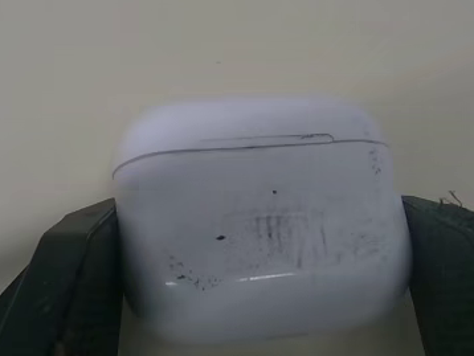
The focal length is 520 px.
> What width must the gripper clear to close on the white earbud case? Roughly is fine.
About 2 inches.
